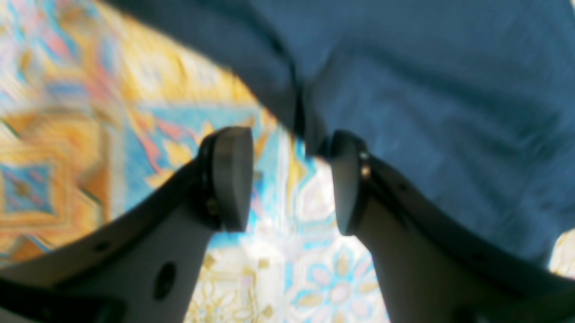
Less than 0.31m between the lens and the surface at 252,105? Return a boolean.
True
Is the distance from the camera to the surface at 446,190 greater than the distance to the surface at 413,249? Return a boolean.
True
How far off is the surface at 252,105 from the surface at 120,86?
0.071m
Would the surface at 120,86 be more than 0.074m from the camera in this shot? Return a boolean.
True
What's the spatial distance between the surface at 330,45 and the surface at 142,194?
0.145m
